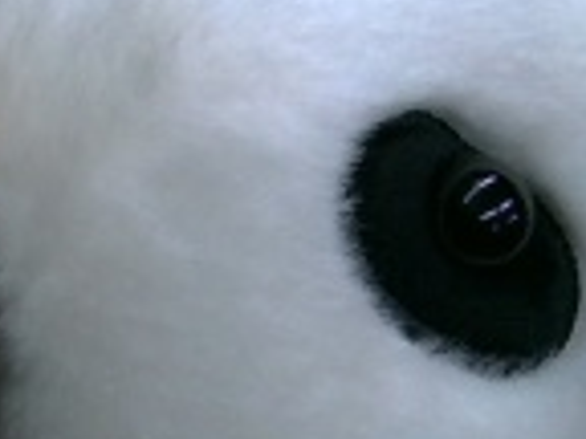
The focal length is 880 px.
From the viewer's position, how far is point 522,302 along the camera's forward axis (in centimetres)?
8.4

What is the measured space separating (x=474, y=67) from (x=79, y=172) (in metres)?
0.043

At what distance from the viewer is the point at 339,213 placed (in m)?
0.083

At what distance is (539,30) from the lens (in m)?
0.097

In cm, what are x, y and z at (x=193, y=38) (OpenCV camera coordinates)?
(-1.1, -1.9, 9.5)

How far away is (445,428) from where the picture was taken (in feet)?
0.277

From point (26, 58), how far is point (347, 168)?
0.036m

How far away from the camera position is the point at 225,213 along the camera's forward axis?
3.58 inches

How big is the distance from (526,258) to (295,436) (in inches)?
1.09

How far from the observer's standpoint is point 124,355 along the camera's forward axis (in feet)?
0.269

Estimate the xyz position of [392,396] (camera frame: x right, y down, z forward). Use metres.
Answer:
(0.009, 0.017, 0.084)

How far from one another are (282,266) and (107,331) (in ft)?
0.058

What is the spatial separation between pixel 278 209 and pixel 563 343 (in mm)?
30

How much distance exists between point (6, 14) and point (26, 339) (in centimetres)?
3.6

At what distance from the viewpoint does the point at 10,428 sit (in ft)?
0.287

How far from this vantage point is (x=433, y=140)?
0.084 metres

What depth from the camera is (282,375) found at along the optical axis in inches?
3.10

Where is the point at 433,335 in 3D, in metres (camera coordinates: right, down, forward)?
(0.013, 0.011, 0.082)
